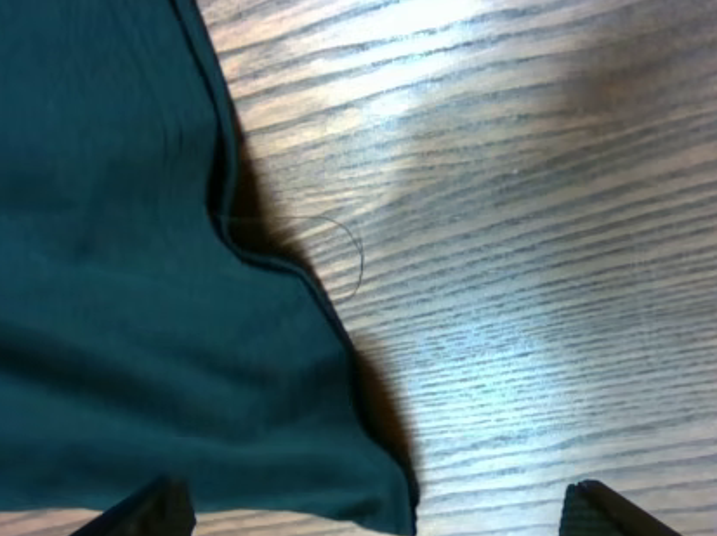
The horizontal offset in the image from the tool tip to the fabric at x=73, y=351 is 12cm left.
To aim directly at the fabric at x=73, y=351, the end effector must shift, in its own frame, down.
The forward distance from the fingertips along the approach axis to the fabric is 12cm.
